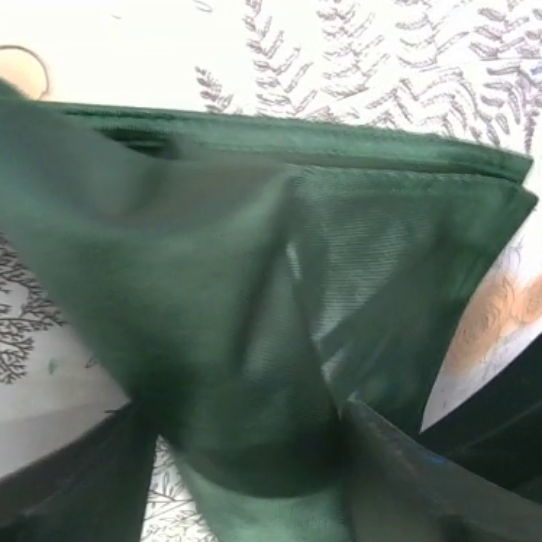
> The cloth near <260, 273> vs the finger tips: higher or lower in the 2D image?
higher
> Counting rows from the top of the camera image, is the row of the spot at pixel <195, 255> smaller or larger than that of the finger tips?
smaller
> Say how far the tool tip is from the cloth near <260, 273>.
4.1 centimeters
